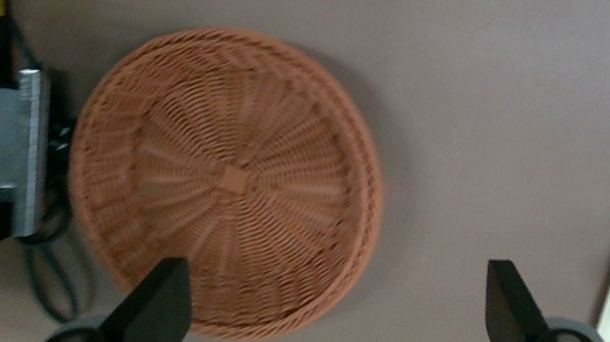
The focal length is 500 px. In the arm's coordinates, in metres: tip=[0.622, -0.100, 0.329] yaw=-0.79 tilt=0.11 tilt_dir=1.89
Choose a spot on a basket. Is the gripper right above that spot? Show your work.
Basket: pixel (219, 176)
Spot straight below the gripper: (397, 118)
Offset right in the image ≈ -0.172 m
Offset up in the image ≈ -0.056 m
Image right, in the arm's axes = (cos(yaw), sin(yaw)) = (cos(-0.79), sin(-0.79)) = (0.704, -0.710)
Image up, in the arm's axes = (-sin(yaw), cos(yaw)) = (0.710, 0.704)
Move = offset right * image right + offset up * image up = -0.172 * (0.704, -0.710) + (-0.056) * (0.710, 0.704) = (-0.161, 0.083) m
New position = tip + move = (0.622, -0.100) + (-0.161, 0.083) = (0.461, -0.017) m
Distance to move = sqrt((-0.161)^2 + 0.083^2) = 0.181 m
Lined up (within 0.02 m)? 0.181 >= 0.02, so no
